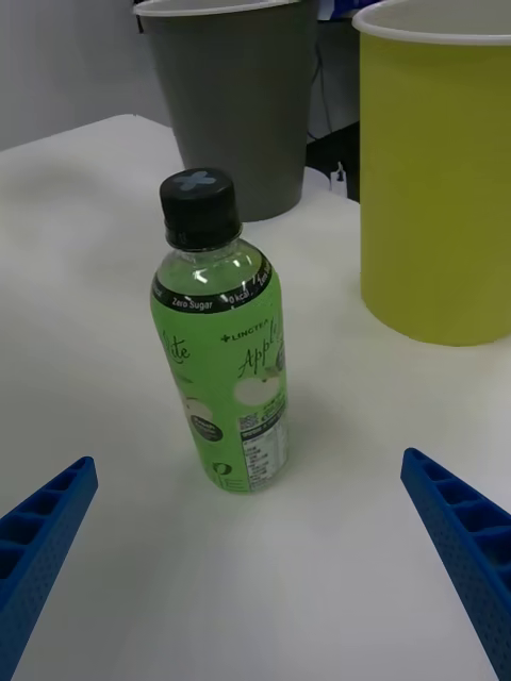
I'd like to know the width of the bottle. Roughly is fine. 6 cm
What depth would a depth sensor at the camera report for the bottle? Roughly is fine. 19 cm
